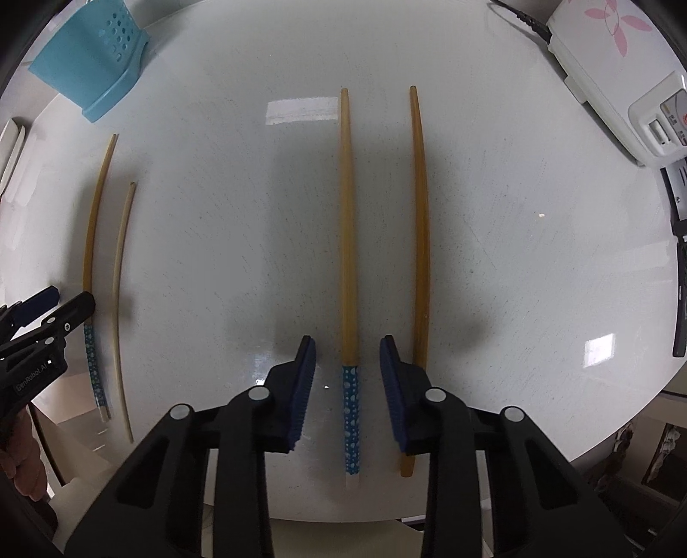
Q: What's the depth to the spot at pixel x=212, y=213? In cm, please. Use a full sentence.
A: Measured from the camera, the spot at pixel x=212, y=213 is 12.9 centimeters away.
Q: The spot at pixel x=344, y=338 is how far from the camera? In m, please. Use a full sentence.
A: From where the picture was taken, the spot at pixel x=344, y=338 is about 0.125 meters away.
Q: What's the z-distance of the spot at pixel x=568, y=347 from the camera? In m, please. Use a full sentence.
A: From the viewpoint of this photo, the spot at pixel x=568, y=347 is 0.127 meters away.
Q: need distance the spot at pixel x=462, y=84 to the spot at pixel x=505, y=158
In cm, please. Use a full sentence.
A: Measured in 3D, the distance from the spot at pixel x=462, y=84 to the spot at pixel x=505, y=158 is 6.6 centimeters.
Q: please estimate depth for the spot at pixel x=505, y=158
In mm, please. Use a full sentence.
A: Measured from the camera, the spot at pixel x=505, y=158 is 136 millimeters away.
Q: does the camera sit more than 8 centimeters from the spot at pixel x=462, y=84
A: yep
